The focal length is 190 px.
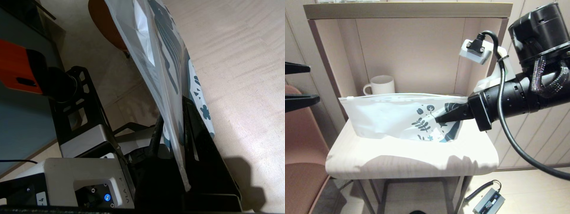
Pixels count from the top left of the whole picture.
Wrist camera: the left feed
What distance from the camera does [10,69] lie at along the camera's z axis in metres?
0.420

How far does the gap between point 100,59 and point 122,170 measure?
1124 millimetres

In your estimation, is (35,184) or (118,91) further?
(118,91)

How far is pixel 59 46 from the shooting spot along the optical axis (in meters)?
1.729

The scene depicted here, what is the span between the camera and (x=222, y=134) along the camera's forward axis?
24.1cm

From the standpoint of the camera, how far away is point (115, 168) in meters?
0.470

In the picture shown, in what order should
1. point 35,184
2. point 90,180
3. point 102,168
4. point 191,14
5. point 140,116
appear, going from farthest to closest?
1. point 140,116
2. point 102,168
3. point 90,180
4. point 191,14
5. point 35,184

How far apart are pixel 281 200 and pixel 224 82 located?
0.154 metres

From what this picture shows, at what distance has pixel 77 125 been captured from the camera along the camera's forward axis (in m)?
0.583

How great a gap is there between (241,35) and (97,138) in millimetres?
415

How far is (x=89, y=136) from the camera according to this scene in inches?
21.07

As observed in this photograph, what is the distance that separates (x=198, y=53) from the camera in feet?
0.920

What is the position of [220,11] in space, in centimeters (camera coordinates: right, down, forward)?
(12.0, -14.7, 28.4)

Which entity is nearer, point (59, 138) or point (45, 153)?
point (59, 138)

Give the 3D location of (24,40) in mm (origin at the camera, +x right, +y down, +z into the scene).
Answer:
(-814, -464, 1398)

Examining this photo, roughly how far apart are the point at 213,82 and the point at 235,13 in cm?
11.4

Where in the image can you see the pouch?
[160, 59]

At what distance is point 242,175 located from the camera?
0.217 m
